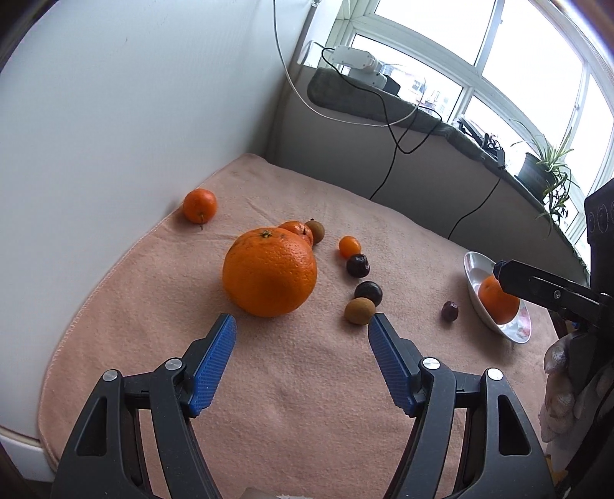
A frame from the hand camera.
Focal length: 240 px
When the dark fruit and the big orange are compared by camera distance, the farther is the dark fruit.
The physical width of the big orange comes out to 7.0 cm.
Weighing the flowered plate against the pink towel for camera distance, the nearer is the pink towel.
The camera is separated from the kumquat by 25.6 cm.
